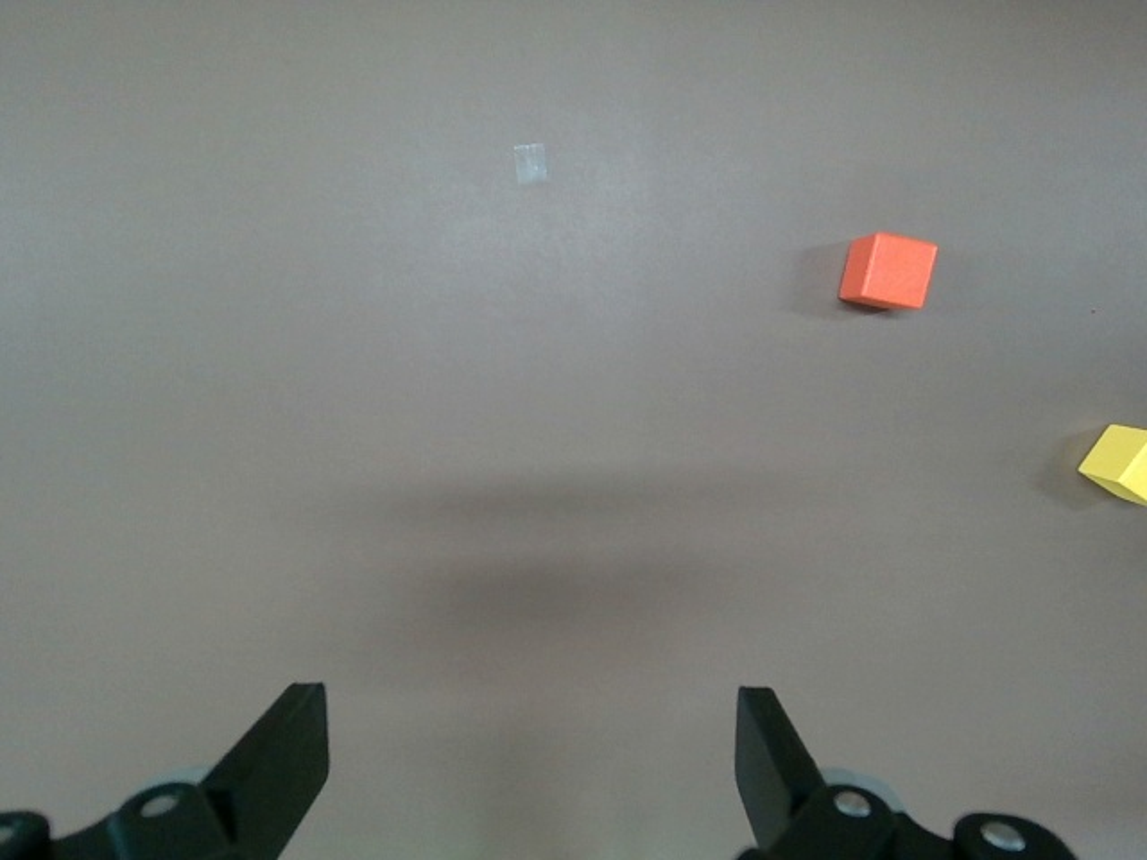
Query: If a curtain were drawn across the photo starting from the left edge, would the yellow cube at pixel [1119, 463] be hidden before the centre is?
Result: no
Query: I want a half-size crop that excludes the yellow cube at pixel [1119, 463]. Which half do I discard, right or left?
Result: right
Query: If you rotated this photo by 180 degrees, would the orange cube at pixel [886, 271] be the lower of the two, compared with the yellow cube at pixel [1119, 463]?
Result: yes
